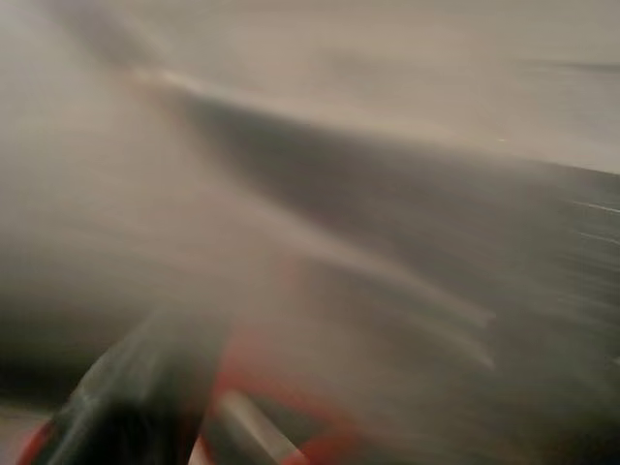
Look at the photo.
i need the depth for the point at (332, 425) 9.3 centimeters
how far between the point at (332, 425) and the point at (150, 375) 4.6 centimeters
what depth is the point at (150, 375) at 7.0 centimeters
